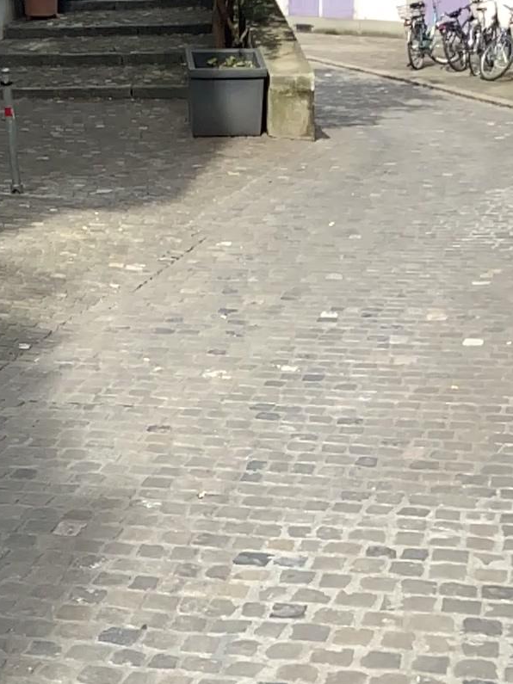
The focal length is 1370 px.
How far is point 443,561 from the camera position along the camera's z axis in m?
3.61

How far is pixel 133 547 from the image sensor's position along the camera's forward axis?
12.2ft

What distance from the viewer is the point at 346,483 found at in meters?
4.17

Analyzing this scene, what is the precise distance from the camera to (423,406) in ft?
16.1
